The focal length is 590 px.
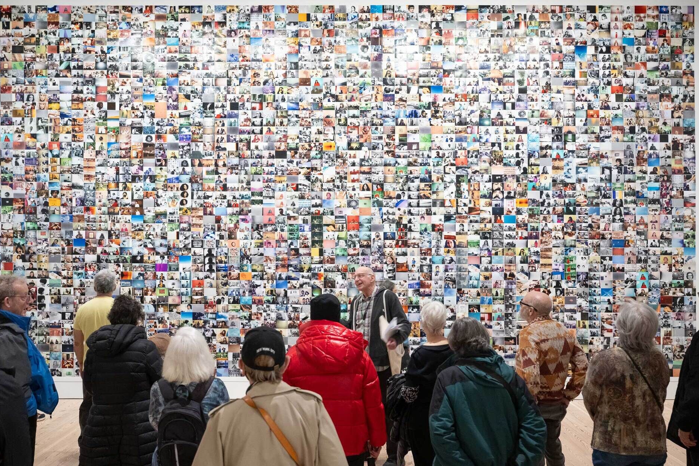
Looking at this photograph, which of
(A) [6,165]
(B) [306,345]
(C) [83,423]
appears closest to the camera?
(B) [306,345]

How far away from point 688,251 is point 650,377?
5.04m

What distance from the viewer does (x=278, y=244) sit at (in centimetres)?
774

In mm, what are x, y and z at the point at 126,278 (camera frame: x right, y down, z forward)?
(-2915, 594, 7679)

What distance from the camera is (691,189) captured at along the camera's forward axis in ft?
25.9

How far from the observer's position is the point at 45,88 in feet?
25.3

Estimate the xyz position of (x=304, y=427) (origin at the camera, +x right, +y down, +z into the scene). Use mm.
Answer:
(-180, 782, 2377)

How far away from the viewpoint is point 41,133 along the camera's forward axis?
771 centimetres

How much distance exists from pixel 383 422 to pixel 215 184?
4.84 m

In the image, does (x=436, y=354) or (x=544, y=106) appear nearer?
(x=436, y=354)

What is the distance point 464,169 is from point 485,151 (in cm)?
36

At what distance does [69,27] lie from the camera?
7713mm

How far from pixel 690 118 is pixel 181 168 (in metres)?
6.71

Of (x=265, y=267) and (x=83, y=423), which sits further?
(x=265, y=267)

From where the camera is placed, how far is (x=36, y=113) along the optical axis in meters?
7.70

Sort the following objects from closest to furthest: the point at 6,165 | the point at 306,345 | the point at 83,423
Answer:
1. the point at 306,345
2. the point at 83,423
3. the point at 6,165

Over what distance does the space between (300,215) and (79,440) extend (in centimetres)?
410

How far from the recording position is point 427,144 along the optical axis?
25.6ft

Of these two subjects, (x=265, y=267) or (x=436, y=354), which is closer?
(x=436, y=354)

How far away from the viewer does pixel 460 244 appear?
7.80 m

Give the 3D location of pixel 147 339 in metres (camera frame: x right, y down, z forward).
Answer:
(-1.32, 0.70, 3.84)

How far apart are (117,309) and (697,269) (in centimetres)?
730

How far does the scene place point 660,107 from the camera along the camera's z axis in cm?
789
